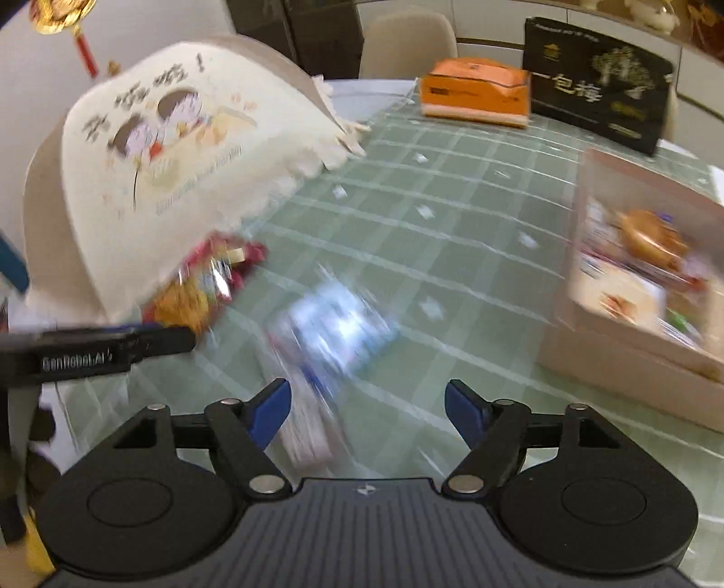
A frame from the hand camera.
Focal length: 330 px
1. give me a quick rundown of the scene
A black gripper with two jaws is over a table with a green patterned cloth, with a few shiny packets lying on it. There's a bin of packaged items on the right, and an orange package and a black box with Chinese characters toward the back. A chair with a cream cover showing two cartoon children is on the left, and another beige chair is at the far side.
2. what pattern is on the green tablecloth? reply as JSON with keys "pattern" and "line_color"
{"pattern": "grid of crossing lines with small diamond shapes", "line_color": "white"}
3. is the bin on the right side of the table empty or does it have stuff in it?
It has stuff in it, including several packaged items.
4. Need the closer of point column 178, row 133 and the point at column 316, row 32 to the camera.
point column 178, row 133
